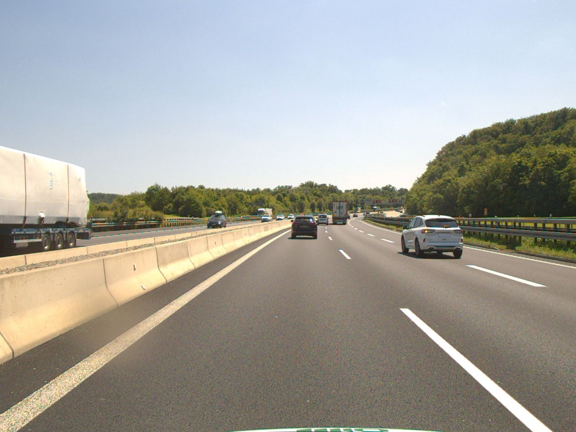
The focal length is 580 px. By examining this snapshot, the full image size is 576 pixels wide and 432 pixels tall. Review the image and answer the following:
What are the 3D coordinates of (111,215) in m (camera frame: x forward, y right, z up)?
(57.39, -17.17, 0.03)

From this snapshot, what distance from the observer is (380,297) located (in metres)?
10.9

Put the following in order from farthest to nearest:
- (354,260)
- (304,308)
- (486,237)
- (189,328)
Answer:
(486,237) > (354,260) > (304,308) > (189,328)

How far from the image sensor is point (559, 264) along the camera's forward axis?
19.9 m

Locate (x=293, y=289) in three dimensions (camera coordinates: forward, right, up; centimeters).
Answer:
(1230, 12, -148)

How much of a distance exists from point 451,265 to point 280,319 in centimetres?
1152

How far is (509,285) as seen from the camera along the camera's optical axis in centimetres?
1346

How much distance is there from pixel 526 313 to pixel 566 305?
1.41 m

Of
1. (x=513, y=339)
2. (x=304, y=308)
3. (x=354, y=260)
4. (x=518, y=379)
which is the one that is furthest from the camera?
(x=354, y=260)

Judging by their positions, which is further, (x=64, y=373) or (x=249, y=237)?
(x=249, y=237)

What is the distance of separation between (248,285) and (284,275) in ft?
7.11

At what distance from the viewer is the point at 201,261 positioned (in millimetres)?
17853

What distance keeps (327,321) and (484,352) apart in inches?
98.6

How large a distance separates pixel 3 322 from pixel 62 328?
114cm

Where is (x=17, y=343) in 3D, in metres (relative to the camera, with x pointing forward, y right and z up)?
(6.38, -2.90, -1.31)

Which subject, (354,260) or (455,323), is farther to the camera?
(354,260)

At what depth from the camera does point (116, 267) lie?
10298 mm

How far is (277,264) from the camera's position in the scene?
60.0 feet

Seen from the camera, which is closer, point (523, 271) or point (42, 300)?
point (42, 300)

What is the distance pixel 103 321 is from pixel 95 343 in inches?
54.4

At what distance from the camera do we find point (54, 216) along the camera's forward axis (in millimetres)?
26311

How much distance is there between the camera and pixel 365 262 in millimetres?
19477

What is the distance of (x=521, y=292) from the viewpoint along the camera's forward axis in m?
12.2
